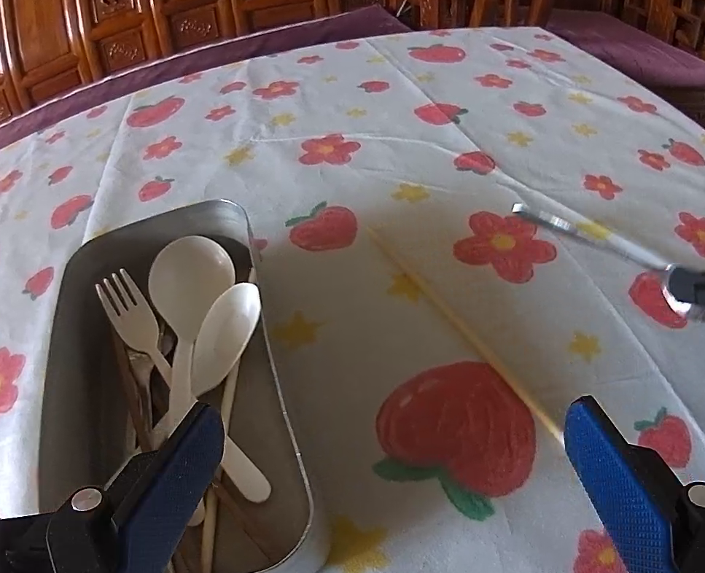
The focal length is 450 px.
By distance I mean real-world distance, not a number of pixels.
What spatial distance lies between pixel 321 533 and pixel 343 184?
0.870 ft

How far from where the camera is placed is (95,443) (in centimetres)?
20.7

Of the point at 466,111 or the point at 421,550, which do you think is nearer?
the point at 421,550

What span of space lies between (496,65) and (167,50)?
3.188 ft

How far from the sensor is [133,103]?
54.3cm

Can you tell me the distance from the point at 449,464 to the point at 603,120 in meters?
0.406

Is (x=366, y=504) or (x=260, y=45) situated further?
(x=260, y=45)

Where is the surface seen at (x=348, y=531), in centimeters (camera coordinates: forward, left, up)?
(18.2, 0.4, -11.0)

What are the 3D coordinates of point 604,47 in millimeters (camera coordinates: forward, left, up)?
(809, -571, 557)

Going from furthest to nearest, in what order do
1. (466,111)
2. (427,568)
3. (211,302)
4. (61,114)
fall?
(61,114), (466,111), (211,302), (427,568)

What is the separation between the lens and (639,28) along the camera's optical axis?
1.086 metres

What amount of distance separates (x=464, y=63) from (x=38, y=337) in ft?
1.838

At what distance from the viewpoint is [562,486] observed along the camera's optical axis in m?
0.182

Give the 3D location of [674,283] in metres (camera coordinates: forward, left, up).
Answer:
(0.208, -0.183, 0.001)

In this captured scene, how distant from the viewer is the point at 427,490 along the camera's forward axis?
7.50 inches

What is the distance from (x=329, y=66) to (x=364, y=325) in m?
0.422

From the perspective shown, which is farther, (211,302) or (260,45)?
(260,45)

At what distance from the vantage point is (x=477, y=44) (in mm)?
579

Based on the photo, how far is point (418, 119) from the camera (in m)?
0.418

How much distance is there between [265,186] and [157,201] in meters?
0.100

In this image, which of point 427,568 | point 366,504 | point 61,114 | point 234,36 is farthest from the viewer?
point 234,36

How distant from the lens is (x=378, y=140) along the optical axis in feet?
1.300

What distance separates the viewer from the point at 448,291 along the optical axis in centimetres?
27.0
